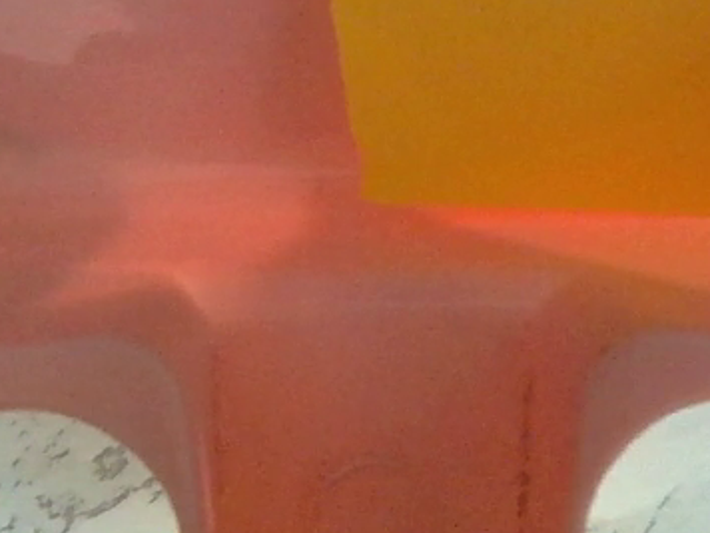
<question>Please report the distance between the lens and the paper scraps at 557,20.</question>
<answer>About 7.1 centimetres.</answer>
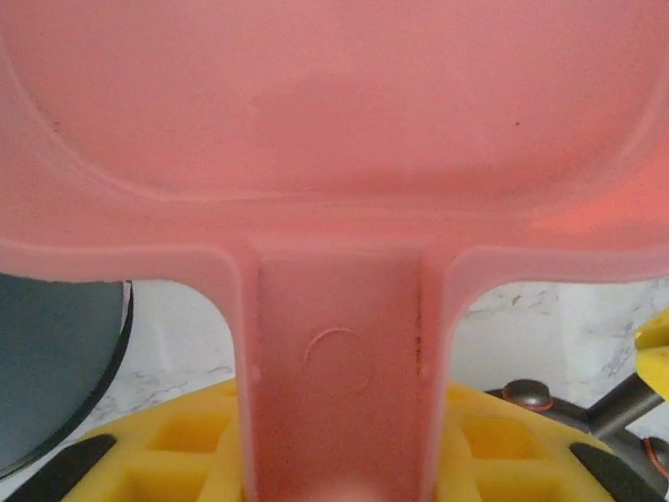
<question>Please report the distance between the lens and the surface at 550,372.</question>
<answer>About 40.6 centimetres.</answer>
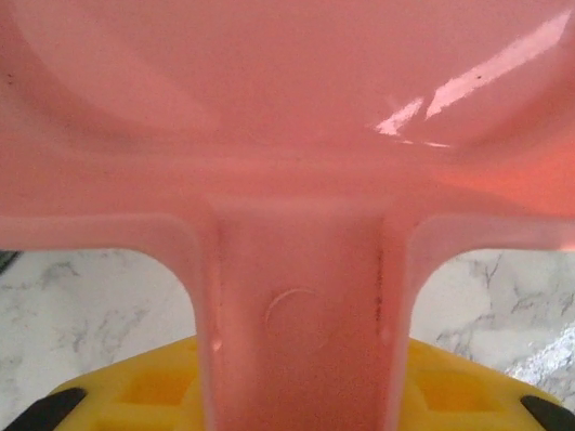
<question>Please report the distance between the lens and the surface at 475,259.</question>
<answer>About 21.5 centimetres.</answer>
